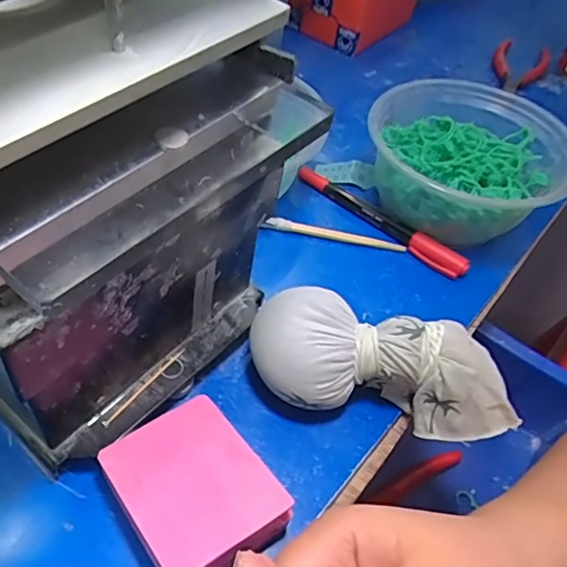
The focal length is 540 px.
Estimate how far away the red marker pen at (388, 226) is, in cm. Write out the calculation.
Edge pixels: (298, 176), (466, 273)
Actual span across the line of sight ≈ 13.8 cm
Apparent span = √((466 − 298)² + (273 − 176)²) = 194 px
Depth = focal length × actual span ÷ apparent span = 540 × 13.8 ÷ 194 = 38.4 cm
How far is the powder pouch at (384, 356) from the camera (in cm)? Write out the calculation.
Edge pixels: (250, 352), (522, 420)
Actual span across the line of sight ≈ 15.1 cm
Apparent span = √((522 − 250)² + (420 − 352)²) = 280 px
Depth = focal length × actual span ÷ apparent span = 540 × 15.1 ÷ 280 = 29.1 cm
